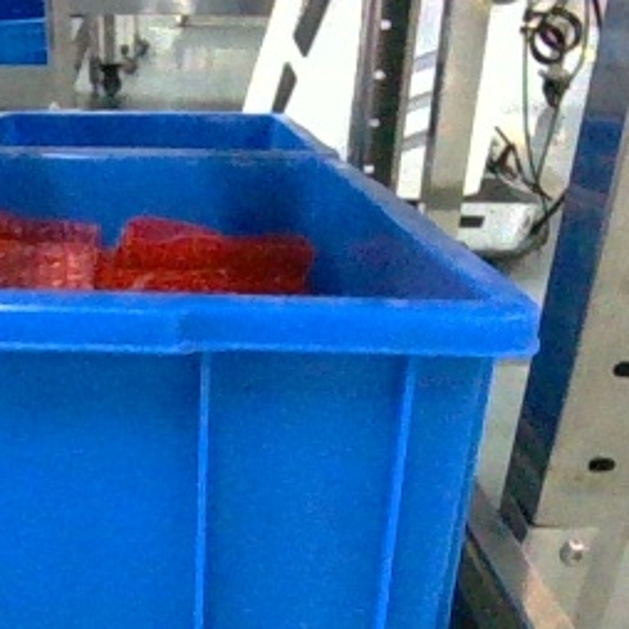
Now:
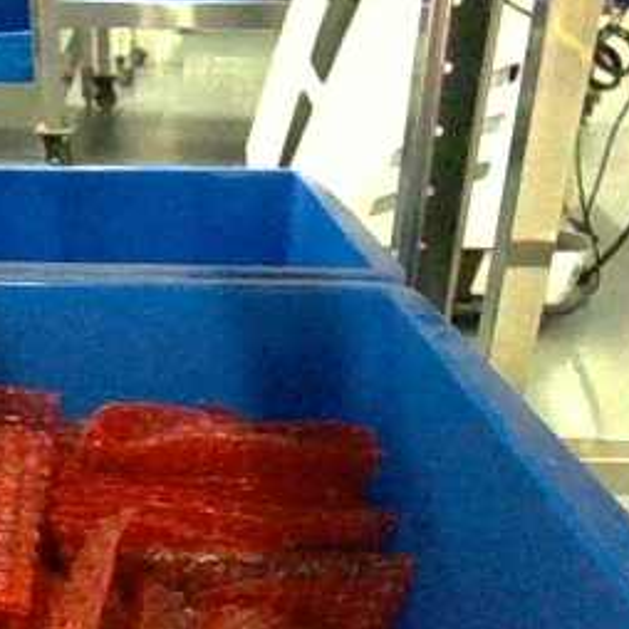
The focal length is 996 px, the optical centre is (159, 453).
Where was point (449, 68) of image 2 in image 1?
[386, 25]
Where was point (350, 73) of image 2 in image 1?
[327, 46]
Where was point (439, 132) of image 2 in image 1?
[378, 77]
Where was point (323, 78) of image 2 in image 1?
[304, 52]
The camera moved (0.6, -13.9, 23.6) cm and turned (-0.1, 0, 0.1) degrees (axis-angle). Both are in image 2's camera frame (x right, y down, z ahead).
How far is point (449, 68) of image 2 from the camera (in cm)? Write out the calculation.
Same point in image 1: (386, 25)
Lens distortion: small
With the camera's turn undone = (386, 25) rotated by (0.1, 0, -0.1) degrees = (385, 23)
Disparity in x = 385 - 449 = -64 px
Pixels from centre = 385 - 159 = 226 px
Depth = (focal length * move right - pixels from centre * move ahead) / disparity = (996 * 0.6 - 226 * 23.6) / (-64) = (597.6 - 5333.6) / (-64) = -4736 / (-64) = 74.0 cm
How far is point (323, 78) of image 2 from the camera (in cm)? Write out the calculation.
Same point in image 1: (304, 52)
Lens distortion: small
With the camera's turn undone = (304, 52) rotated by (0.1, 0, -0.1) degrees = (303, 50)
Disparity in y = 50 - 78 = -28 px
Pixels from centre = 50 - 453 = -403 px
Depth = (focal length * move down - pixels from centre * move ahead) / disparity = (996 * (-13.9) - (-403) * 23.6) / (-28) = (-13844.4 - (-9510.8)) / (-28) = -4333.6 / (-28) = 154.8 cm
